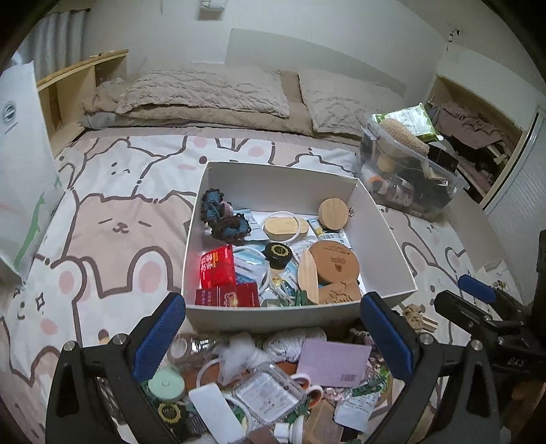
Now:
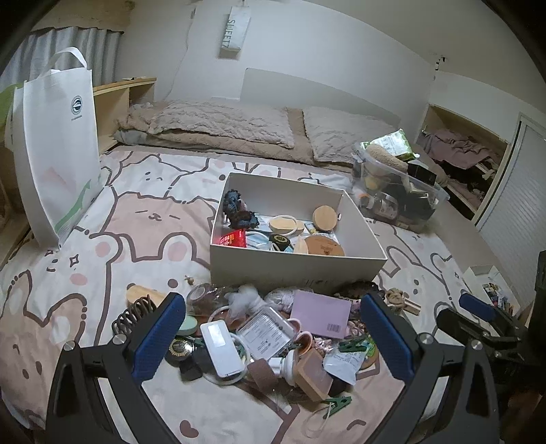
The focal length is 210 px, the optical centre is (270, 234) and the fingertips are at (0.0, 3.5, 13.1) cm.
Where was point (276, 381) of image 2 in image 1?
out of view
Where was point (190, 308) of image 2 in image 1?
[173, 366]
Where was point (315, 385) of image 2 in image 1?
out of view
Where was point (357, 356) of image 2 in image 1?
[370, 399]
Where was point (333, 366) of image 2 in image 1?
[344, 415]
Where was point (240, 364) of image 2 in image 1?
[240, 430]
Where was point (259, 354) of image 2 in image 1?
[261, 414]
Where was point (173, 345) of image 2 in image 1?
[163, 410]
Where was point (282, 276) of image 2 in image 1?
[286, 323]
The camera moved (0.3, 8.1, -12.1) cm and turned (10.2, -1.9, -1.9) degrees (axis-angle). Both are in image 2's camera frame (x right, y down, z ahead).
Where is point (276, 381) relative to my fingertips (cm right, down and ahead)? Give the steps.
Same point in image 1: out of view, so can't triangulate
Estimated depth ≈ 21.9 cm
Right of the camera ≈ 0.8 cm
Down from the camera ≈ 18.8 cm
From the fingertips = (right, down, depth) - fingertips = (0.8, 18.8, 21.9) - (0.0, 3.5, 13.1) = (0.8, 15.3, 8.8) cm
Between the fingers? no
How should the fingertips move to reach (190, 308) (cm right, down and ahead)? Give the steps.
Same point in image 1: (173, 366)
Lens distortion: too large to triangulate
Estimated depth ≈ 29.7 cm
Right of the camera ≈ -12.5 cm
Down from the camera ≈ 11.6 cm
From the fingertips = (right, down, depth) - fingertips = (-12.5, 11.6, 29.7) - (0.0, 3.5, 13.1) = (-12.5, 8.1, 16.6) cm
Between the fingers? no
